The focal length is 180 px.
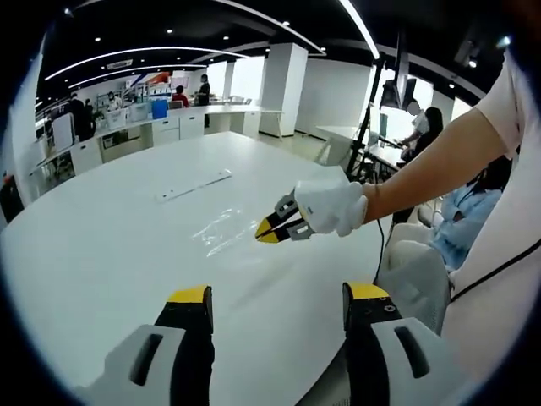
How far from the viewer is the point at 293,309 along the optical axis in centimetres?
28.1

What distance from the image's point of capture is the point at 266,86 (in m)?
3.765

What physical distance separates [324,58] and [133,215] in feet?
18.003

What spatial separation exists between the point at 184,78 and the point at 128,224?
6582 mm

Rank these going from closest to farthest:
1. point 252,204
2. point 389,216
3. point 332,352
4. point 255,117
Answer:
point 332,352, point 252,204, point 389,216, point 255,117

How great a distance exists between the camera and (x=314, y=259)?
0.387 m

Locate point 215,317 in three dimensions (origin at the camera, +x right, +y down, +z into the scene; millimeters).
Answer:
(-99, 191, 244)

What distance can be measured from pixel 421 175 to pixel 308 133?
5090mm

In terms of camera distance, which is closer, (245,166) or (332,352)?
(332,352)

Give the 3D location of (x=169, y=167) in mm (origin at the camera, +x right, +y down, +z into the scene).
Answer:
(-443, -148, 646)

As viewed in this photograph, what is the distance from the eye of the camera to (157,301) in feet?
0.771

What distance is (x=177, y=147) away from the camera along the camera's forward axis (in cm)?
85.3

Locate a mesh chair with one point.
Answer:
[415, 288]

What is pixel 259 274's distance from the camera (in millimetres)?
335

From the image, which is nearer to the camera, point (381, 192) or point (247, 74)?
point (381, 192)

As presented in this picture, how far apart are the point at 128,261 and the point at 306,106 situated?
5322mm

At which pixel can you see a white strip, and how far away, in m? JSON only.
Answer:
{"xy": [193, 186], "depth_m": 0.556}

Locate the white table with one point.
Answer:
[101,255]

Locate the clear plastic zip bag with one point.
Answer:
(221, 231)

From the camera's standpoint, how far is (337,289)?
32.2 cm

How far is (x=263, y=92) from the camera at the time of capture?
12.735 ft
